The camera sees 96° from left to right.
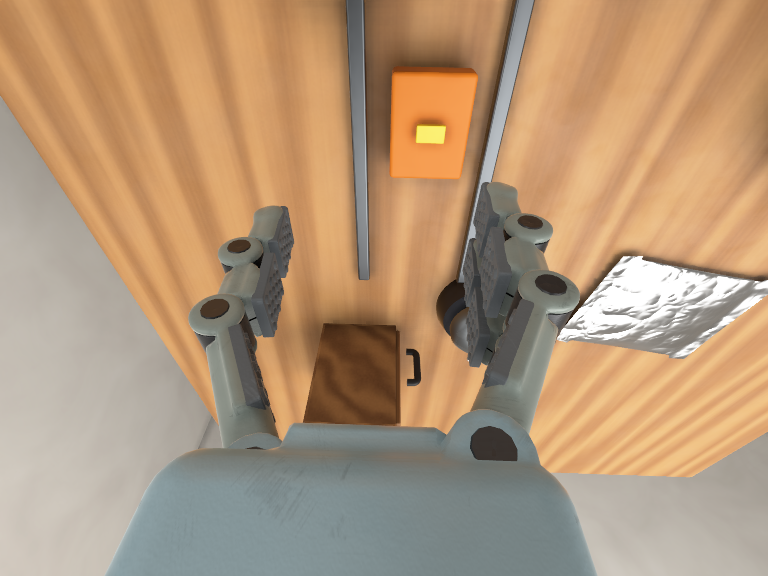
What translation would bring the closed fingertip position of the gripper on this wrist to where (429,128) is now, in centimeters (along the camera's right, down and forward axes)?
(3.3, -8.7, 9.2)

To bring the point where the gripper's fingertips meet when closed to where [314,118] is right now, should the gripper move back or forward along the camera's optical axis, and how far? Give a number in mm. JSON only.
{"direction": "forward", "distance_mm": 123}

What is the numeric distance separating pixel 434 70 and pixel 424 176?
0.070 metres

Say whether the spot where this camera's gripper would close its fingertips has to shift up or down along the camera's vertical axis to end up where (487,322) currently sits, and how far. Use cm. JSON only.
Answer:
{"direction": "down", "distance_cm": 3.3}

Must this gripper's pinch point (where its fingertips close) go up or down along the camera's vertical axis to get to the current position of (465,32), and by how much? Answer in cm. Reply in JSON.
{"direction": "up", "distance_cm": 14.7}

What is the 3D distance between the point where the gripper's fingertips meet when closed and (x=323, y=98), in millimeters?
170

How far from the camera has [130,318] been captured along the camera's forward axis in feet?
4.525

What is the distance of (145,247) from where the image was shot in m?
0.356

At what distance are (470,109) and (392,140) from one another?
0.186 ft

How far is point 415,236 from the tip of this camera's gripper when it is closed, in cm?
19.8

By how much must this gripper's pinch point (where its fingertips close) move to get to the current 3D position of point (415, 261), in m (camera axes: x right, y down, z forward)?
(0.034, -0.006, 0.214)

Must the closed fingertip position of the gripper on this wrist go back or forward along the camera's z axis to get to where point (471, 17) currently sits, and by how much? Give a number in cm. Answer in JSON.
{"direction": "forward", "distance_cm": 7.9}

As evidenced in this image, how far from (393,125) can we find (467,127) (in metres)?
0.052

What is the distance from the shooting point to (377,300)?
398mm

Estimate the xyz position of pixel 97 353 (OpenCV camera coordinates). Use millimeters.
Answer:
(-1018, 233, 1226)

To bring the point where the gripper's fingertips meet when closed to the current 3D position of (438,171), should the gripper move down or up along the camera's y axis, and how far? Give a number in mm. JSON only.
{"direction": "up", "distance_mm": 67}

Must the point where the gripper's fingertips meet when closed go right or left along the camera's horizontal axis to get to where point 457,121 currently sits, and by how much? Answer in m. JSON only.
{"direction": "right", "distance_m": 0.052}

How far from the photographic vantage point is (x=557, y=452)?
2.170ft

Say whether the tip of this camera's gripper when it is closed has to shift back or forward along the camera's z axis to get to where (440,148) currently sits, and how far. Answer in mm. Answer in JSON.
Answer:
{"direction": "forward", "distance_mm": 108}

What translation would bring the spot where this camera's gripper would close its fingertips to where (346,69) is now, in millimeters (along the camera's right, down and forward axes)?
(-25, -133, 100)
